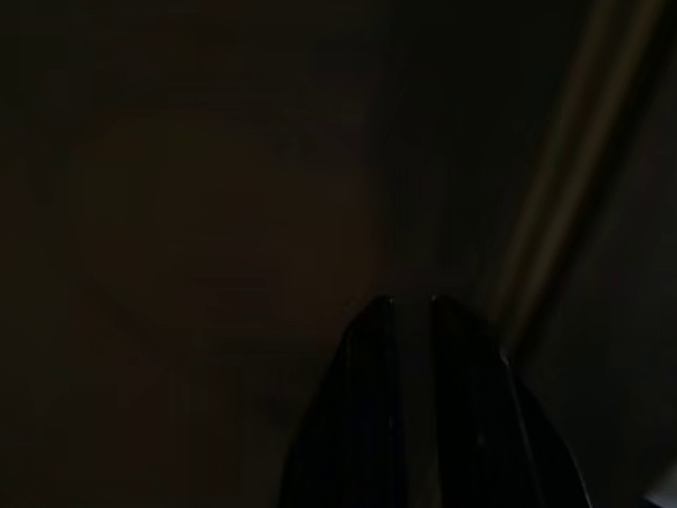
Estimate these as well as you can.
Is the spot at pixel (550,247) in excess of 4cm from the lens?
yes
does the spot at pixel (530,197) exceed 4cm in distance from the camera
yes
Could you estimate how far the spot at pixel (522,296) is from the camera?
The camera is 9.7cm from the spot at pixel (522,296).
Roughly how far is the spot at pixel (550,231) from the spot at pixel (530,197) in the actual scene?
I get 0.6cm.
What's the depth of the spot at pixel (550,231) in this frame?
Looks like 9.0cm.
distance camera the spot at pixel (545,310)
9.7cm from the camera.
